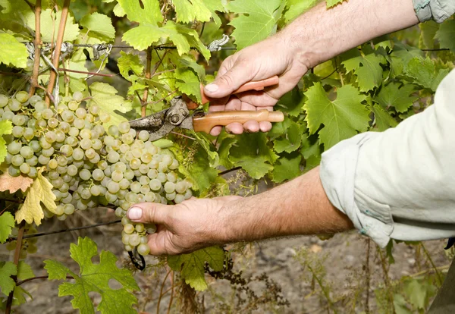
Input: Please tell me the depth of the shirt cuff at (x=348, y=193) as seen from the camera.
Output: Its depth is about 92.0 cm.
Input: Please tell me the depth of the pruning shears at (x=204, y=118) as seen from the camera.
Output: Its depth is about 111.2 cm.
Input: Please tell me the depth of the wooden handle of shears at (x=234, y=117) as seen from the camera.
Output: Its depth is about 113.1 cm.
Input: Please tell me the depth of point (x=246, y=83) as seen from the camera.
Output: Its depth is about 115.9 cm.
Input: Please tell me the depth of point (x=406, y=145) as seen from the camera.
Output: Its depth is about 87.6 cm.
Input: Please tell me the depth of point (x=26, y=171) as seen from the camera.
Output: Its depth is about 101.9 cm.
